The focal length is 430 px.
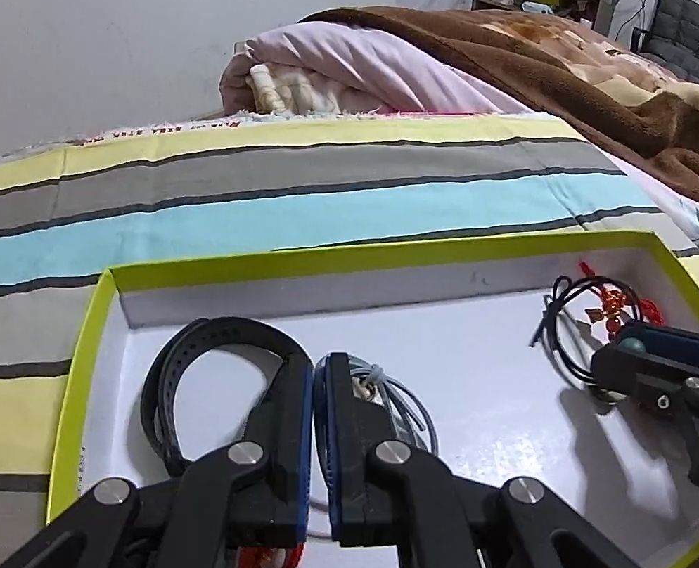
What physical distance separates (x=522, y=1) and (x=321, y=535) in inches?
98.78

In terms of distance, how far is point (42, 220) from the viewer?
20.5cm

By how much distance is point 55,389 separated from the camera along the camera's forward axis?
0.139 m

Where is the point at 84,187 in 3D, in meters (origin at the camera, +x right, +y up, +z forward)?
(-0.166, 0.059, 0.230)

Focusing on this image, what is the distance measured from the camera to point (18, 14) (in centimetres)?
62.2

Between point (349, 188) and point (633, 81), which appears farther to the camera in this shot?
point (633, 81)

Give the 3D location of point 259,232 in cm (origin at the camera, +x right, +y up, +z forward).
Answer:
(-4.6, 2.6, 21.6)

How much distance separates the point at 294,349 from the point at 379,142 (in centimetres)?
19.2

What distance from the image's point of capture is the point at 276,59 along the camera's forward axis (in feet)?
1.748

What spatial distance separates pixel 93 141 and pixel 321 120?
174 millimetres

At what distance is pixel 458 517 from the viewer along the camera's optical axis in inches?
2.47

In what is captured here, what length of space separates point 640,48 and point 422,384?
2.406 meters

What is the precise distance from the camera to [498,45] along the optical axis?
56.8 cm

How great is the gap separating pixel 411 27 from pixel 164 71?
2.642ft

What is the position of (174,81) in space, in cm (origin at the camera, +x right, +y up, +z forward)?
(-49.2, 57.5, 106.2)

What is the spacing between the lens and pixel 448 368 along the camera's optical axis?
167 millimetres

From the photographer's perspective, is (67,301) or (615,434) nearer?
(615,434)

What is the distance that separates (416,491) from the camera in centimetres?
6.9

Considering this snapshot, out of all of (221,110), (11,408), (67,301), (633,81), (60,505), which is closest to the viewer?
(60,505)

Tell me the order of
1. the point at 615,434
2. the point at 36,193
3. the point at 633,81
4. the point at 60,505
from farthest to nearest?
the point at 633,81, the point at 36,193, the point at 615,434, the point at 60,505

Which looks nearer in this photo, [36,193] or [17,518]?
[17,518]

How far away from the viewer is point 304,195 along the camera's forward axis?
0.242 m

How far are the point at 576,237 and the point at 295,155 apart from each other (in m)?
0.177
